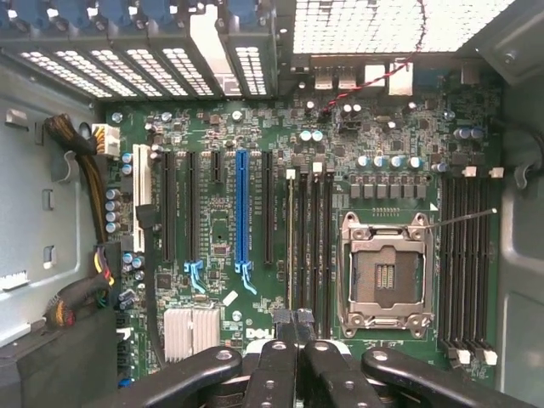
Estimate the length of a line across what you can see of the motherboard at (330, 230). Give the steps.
Physical size ≈ 32.0 cm
Edges: (109, 232), (498, 229)
Apparent size = √((498 − 109)² + (232 − 229)²) = 389 px
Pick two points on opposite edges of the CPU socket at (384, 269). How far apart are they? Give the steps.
Physical size ≈ 8.4 cm
Edges: (384, 328), (385, 224)
Apparent size = √((385 − 384)² + (328 − 224)²) = 104 px
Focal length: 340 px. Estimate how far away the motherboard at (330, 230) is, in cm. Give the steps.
Depth = focal length × physical size ÷ apparent size = 340 × 32.0 ÷ 389 = 28.0 cm
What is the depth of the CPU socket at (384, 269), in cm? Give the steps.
Depth = focal length × physical size ÷ apparent size = 340 × 8.4 ÷ 104 = 27.5 cm
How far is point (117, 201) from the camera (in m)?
0.279
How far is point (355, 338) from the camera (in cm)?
27.6
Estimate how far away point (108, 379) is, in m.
0.248
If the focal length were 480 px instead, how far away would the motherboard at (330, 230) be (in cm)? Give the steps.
Depth = focal length × physical size ÷ apparent size = 480 × 32.0 ÷ 389 = 39.5 cm
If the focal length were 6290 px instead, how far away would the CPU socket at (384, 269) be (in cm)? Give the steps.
Depth = focal length × physical size ÷ apparent size = 6290 × 8.4 ÷ 104 = 508.0 cm
